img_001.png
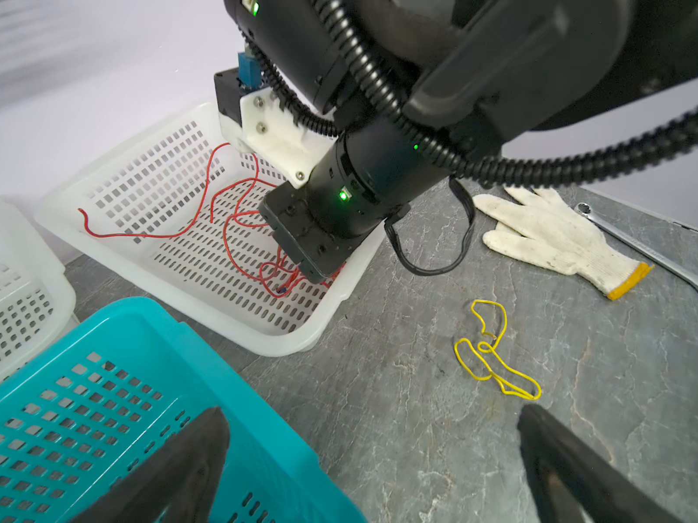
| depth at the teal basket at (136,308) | 237 mm |
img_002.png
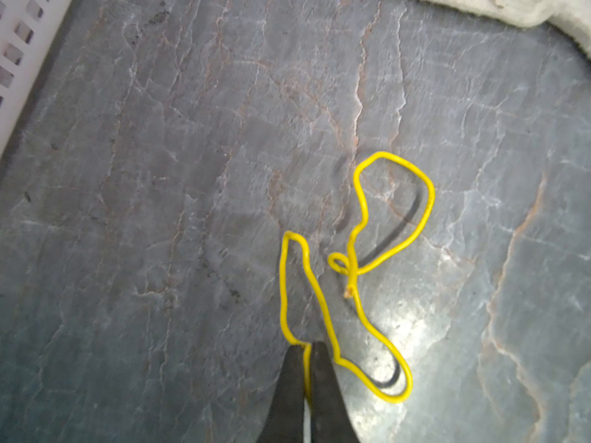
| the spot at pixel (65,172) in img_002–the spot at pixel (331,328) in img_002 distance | 150 mm |
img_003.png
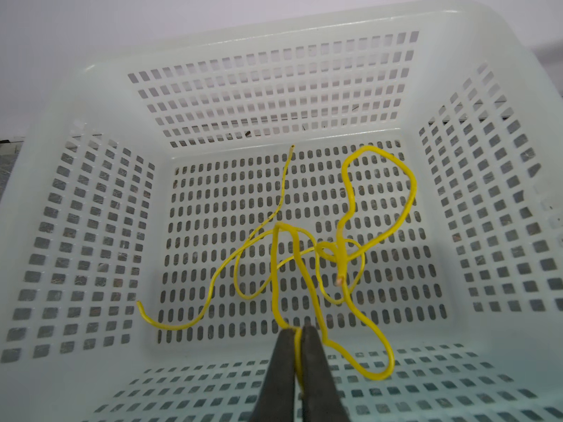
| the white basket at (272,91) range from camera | 227 mm |
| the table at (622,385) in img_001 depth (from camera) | 262 mm |
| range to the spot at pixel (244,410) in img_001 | 184 mm |
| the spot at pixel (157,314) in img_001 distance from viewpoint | 231 mm |
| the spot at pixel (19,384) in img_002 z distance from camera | 119 mm |
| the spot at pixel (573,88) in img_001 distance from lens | 76 mm |
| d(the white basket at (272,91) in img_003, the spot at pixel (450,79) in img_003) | 156 mm |
